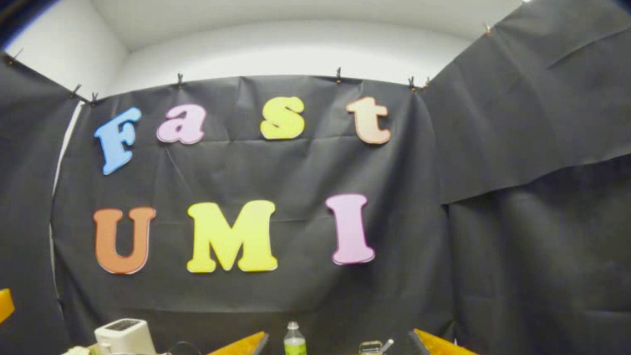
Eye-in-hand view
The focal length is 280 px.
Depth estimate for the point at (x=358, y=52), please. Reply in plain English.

About 1.59m.

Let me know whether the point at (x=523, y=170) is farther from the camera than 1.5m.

no

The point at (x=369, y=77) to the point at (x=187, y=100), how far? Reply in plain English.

I get 1.03m.

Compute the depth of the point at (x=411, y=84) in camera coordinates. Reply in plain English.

The camera is 1.51m from the point at (x=411, y=84).

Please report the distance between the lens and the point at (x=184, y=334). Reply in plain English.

The camera is 0.82m from the point at (x=184, y=334).

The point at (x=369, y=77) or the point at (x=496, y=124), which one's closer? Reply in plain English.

Pretty sure it's the point at (x=496, y=124).

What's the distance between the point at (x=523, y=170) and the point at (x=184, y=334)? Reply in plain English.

About 1.43m apart.

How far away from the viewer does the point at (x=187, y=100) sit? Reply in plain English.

Depth: 1.27m.

